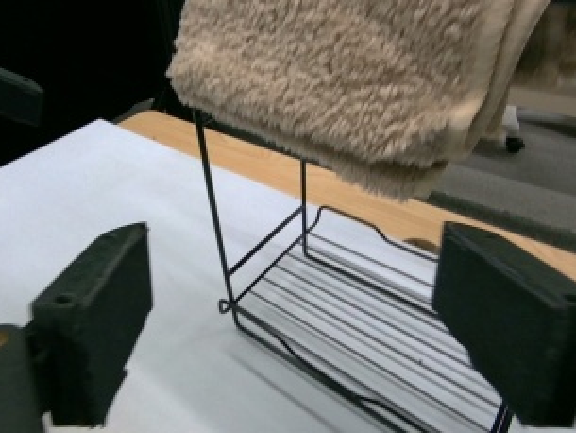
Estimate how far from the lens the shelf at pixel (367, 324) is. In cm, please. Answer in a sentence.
The shelf at pixel (367, 324) lies at roughly 35.1cm from the camera.
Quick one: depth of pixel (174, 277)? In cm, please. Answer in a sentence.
Along the camera's viewing axis, pixel (174, 277) is 39.7cm out.
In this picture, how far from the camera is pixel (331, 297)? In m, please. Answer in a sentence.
Pixel (331, 297) lies at roughly 0.374m from the camera.
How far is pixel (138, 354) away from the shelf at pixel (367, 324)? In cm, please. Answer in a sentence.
Between pixel (138, 354) and the shelf at pixel (367, 324), the distance is 19.3cm.
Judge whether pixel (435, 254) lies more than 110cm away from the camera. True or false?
False
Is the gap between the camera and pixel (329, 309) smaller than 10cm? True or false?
False
